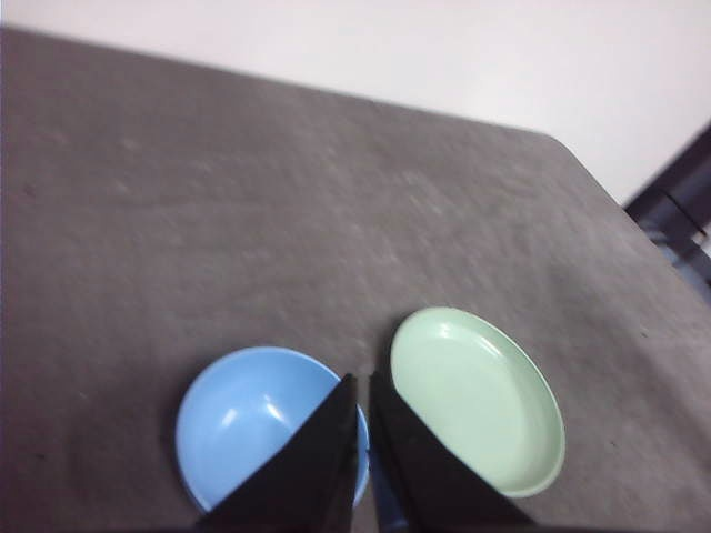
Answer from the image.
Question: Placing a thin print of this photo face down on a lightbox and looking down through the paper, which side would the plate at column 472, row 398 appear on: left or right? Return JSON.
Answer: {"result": "left"}

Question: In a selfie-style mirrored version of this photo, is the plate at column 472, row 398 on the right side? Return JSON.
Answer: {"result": "no"}

